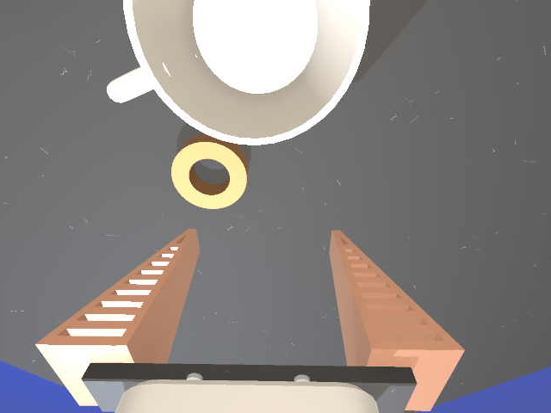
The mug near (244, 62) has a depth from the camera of 0.199 m.
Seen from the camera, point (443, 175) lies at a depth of 0.255 m.
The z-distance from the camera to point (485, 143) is 0.240 m.
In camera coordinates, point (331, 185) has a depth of 0.257 m.
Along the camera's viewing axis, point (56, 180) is 0.246 m out.
